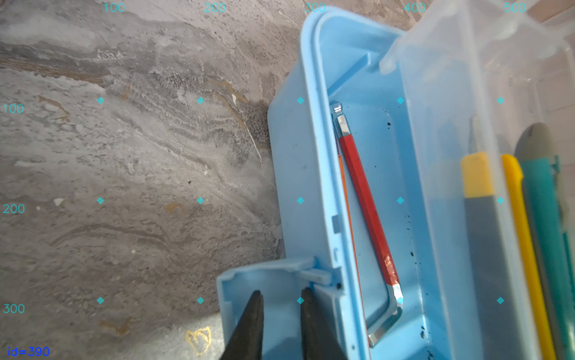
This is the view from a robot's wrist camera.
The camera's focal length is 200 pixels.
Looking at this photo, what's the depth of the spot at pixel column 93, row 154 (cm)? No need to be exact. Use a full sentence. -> The range from the camera to the spot at pixel column 93, row 154 is 11 cm.
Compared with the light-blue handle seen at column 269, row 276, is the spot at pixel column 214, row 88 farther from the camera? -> Yes
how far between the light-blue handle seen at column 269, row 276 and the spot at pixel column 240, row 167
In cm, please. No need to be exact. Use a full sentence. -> Measured point to point, the light-blue handle seen at column 269, row 276 and the spot at pixel column 240, row 167 are 7 cm apart.
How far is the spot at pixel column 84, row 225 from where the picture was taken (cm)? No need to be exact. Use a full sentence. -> The spot at pixel column 84, row 225 is at a depth of 11 cm.
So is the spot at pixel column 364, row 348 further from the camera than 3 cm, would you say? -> Yes
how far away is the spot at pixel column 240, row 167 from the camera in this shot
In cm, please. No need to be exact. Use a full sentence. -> The depth of the spot at pixel column 240, row 167 is 14 cm.
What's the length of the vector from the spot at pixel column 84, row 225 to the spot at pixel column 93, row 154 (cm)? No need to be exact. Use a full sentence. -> The spot at pixel column 84, row 225 and the spot at pixel column 93, row 154 are 4 cm apart.
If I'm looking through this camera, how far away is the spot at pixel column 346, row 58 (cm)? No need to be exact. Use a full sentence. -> From the viewpoint of this photo, the spot at pixel column 346, row 58 is 12 cm away.
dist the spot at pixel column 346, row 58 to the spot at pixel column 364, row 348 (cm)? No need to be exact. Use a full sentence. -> The estimated distance from the spot at pixel column 364, row 348 to the spot at pixel column 346, row 58 is 14 cm.
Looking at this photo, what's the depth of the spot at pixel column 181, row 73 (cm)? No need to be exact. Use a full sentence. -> The range from the camera to the spot at pixel column 181, row 73 is 13 cm.
